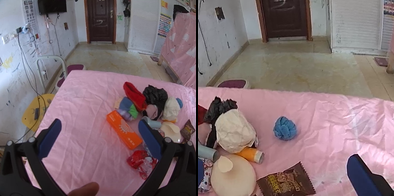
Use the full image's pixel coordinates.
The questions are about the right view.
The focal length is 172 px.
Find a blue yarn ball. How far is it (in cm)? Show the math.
Pixel: (285, 128)
Opposite edges: (275, 123), (296, 136)
Span in the image = sqrt((296 - 275)^2 + (136 - 123)^2) = 25 px
Physical span: about 3.6 cm
Distance = focal length * physical span / span in the image = 172 * 3.6 / 25 = 24.8 cm
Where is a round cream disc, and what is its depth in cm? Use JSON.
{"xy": [234, 179], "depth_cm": 20.6}
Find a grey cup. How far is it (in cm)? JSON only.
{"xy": [202, 149], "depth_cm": 23.7}
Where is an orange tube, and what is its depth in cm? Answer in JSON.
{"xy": [252, 154], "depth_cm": 23.1}
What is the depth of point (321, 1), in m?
2.319
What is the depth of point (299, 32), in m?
2.784
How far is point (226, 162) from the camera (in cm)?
20.4
